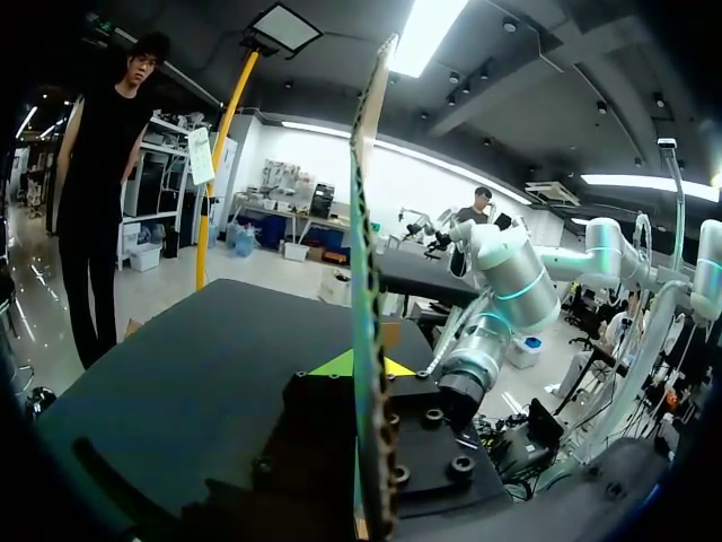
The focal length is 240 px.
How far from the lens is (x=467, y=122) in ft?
11.752

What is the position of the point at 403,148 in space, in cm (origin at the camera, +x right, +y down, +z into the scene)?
(80.8, -234.3, 435.6)

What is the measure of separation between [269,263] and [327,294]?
148.0cm

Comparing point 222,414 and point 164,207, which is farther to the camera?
point 164,207

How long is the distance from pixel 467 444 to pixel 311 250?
4.100 meters

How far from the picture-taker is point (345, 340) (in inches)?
21.73

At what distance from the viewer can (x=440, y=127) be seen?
3597 millimetres

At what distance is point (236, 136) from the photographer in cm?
366.4

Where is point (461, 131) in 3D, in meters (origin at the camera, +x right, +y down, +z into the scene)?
(2.027, -2.735, 4.041)

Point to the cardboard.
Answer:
(363,226)

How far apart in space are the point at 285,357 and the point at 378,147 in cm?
488.7

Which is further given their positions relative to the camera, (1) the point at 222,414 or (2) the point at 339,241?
(2) the point at 339,241

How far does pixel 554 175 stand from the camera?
11.464 ft

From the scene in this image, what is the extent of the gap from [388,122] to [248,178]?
3.065 m

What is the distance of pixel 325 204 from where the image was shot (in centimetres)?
423.1

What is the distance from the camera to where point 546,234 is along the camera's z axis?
480.4cm

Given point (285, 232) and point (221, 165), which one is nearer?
point (221, 165)

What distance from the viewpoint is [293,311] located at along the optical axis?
2.074 ft
